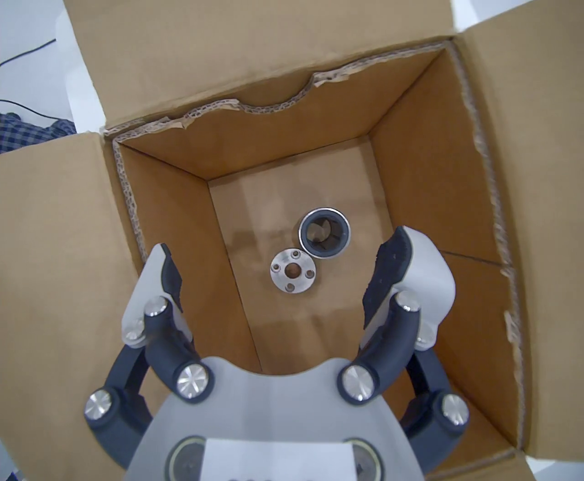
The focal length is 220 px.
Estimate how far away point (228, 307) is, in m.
0.25
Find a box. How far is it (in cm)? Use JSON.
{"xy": [250, 115], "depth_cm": 15.3}
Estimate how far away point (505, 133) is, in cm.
11.2
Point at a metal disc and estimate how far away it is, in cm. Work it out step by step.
Location: (293, 269)
Endpoints: (276, 254), (309, 287)
Apparent size = √((309 - 276)² + (287 - 254)²) = 47 px
True size ≈ 5.6 cm
Distance = focal length × true size / apparent size = 220 × 5.6 / 47 = 26.2 cm
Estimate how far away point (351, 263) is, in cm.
28.3
